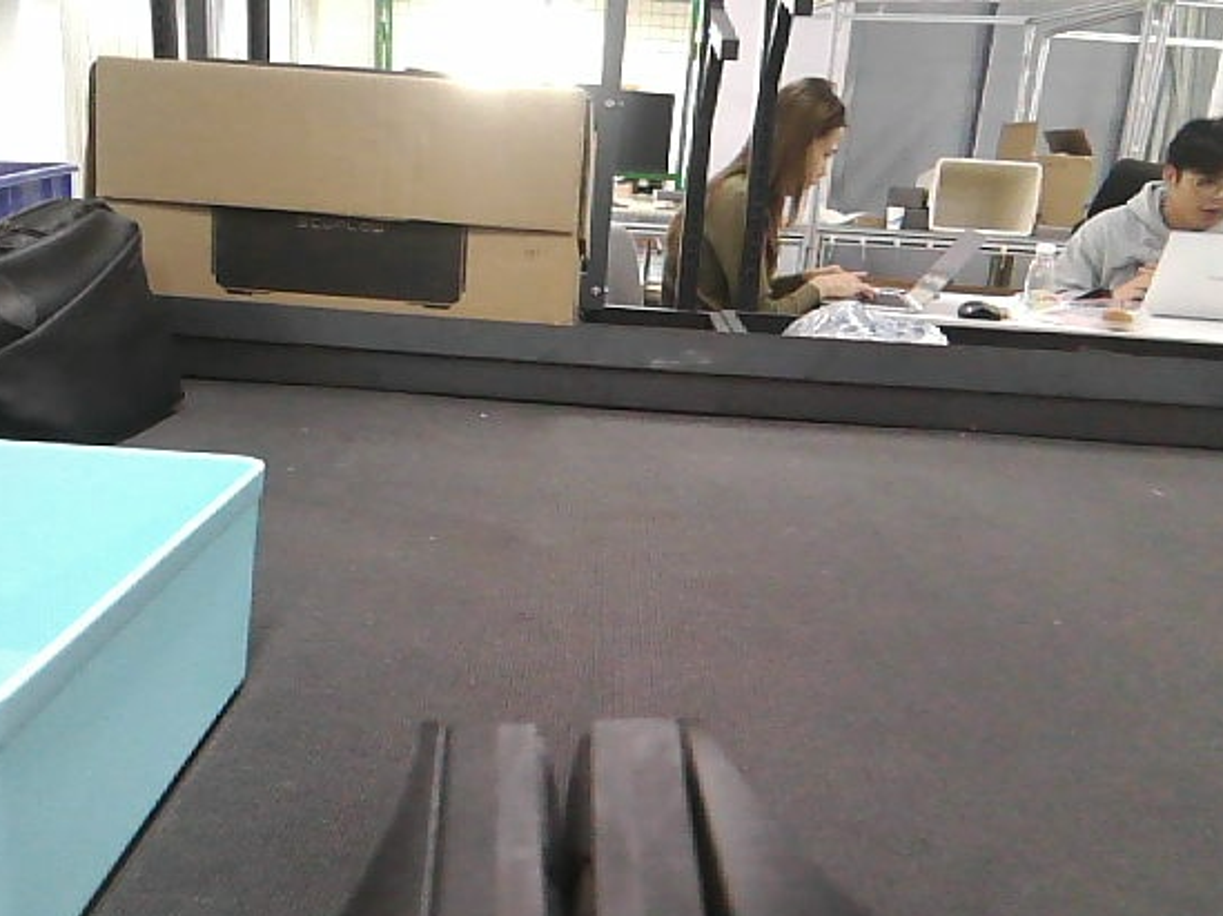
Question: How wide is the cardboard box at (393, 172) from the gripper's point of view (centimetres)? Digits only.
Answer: 22.3

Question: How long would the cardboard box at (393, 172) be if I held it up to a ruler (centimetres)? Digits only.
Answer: 46.8

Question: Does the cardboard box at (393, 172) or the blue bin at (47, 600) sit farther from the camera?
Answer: cardboard box

